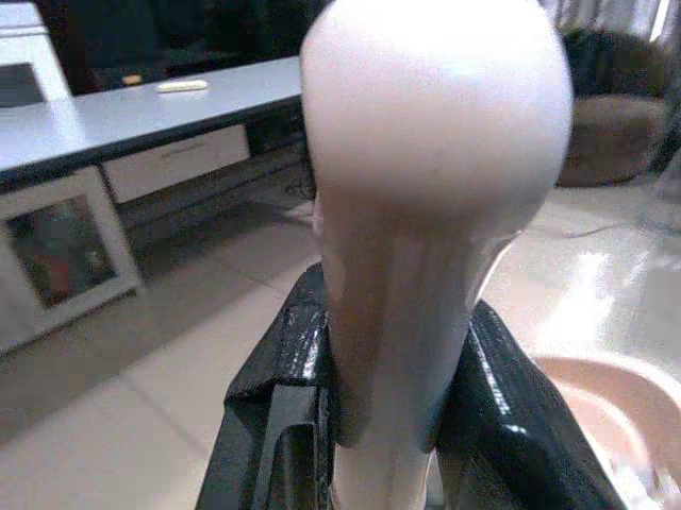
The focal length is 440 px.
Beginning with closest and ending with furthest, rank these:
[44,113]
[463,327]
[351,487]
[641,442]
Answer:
[463,327] < [351,487] < [641,442] < [44,113]

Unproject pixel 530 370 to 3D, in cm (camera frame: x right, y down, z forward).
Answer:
(2.8, 1.7, 6.5)

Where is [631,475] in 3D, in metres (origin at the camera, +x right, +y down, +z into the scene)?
(0.298, 0.229, 0.449)

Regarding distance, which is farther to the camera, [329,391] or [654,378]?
[654,378]

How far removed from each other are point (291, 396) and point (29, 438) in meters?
1.157

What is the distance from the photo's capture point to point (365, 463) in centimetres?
8.0

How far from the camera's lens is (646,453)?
1.459 ft

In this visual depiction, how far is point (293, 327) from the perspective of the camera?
0.223 feet

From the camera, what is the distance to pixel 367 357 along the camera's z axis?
2.38 inches

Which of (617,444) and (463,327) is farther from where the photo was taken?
(617,444)

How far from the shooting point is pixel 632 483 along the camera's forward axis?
1.459 ft

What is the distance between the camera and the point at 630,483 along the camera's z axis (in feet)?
1.462

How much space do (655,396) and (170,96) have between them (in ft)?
3.352

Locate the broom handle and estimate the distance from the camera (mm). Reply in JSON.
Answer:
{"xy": [426, 213], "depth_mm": 58}

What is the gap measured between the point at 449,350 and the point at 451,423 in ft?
0.052

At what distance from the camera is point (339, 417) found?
7.2 centimetres

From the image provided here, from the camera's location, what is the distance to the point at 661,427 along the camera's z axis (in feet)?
1.442
